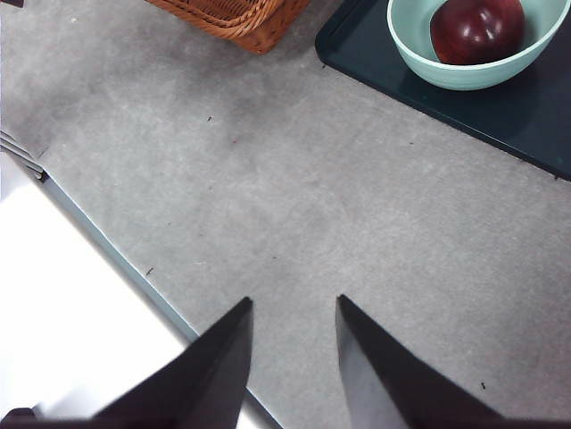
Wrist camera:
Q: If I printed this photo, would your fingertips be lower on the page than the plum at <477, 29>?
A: Yes.
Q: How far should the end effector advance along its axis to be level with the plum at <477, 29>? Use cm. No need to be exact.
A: About 20 cm along the axis.
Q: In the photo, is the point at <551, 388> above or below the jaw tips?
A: The point at <551, 388> appears below the jaw tips in the photo.
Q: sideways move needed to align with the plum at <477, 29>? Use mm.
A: Just about 127 mm right.
